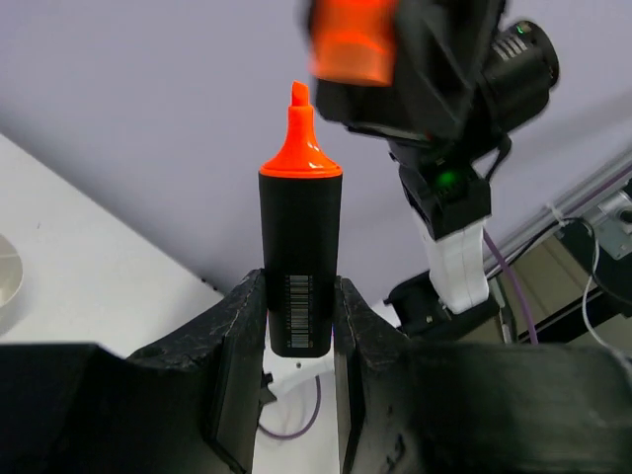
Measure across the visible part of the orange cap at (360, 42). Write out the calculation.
True size ≈ 3.0 cm
Edges: (312, 42), (394, 42)
Size in the image = 394 - 312 = 82 px
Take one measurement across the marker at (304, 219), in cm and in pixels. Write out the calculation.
True size ≈ 2.6 cm
Edges: (262, 219), (339, 219)
Size in the image = 339 - 262 = 77 px
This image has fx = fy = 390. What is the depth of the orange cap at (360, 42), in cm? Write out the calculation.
Distance = focal length · true size / size in the image = 390 · 3.0 / 82 = 14.3 cm
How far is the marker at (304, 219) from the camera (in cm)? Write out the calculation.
Distance = focal length · true size / size in the image = 390 · 2.6 / 77 = 13.2 cm
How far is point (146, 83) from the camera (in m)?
0.66
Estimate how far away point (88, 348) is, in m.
0.04
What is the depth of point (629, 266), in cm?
59.6
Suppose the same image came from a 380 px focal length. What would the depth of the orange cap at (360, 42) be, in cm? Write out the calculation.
Distance = focal length · true size / size in the image = 380 · 3.0 / 82 = 13.9 cm
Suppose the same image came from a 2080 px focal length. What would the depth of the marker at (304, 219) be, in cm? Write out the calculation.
Distance = focal length · true size / size in the image = 2080 · 2.6 / 77 = 70.2 cm
